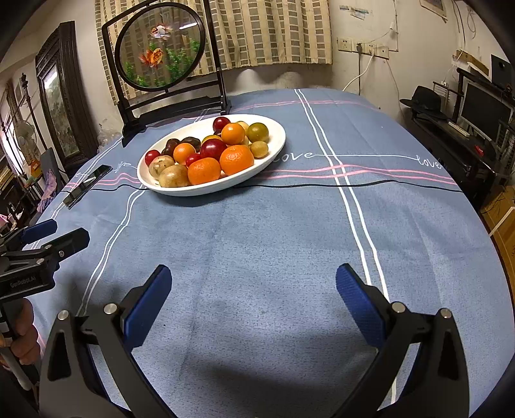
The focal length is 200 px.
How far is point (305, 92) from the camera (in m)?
0.542
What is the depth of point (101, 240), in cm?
22.3
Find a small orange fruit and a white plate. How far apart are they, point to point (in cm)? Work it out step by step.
Small orange fruit: at (233, 132), depth ≈ 27.0 cm
White plate: at (199, 129), depth ≈ 39.2 cm
Gap in the image plane ≈ 10.9 cm
Depth gap = 39.2 - 27.0 = 12.2 cm
Total distance = √(gap in the image plane² + depth gap²) = √(10.9² + 12.2²) = 16.4 cm
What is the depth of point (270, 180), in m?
0.257
